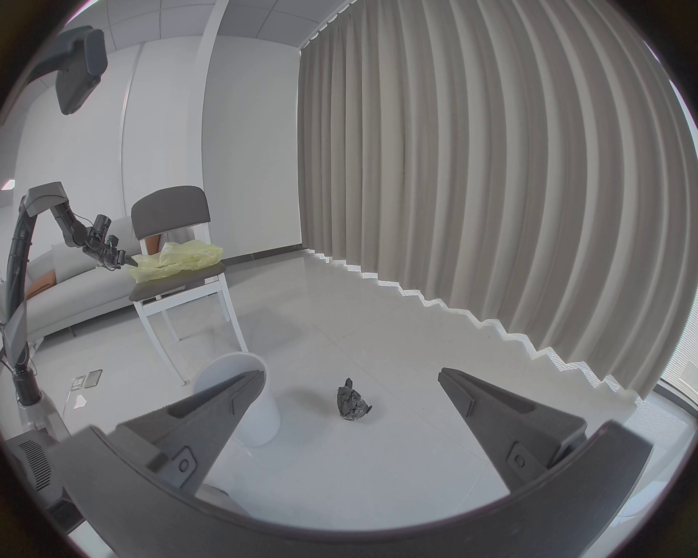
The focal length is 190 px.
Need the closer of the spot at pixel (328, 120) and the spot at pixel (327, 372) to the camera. the spot at pixel (327, 372)
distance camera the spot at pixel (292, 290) ~1436mm
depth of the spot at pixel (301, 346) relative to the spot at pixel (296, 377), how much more ~172mm
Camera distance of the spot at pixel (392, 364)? ~765mm
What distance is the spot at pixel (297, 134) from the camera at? ~1998mm
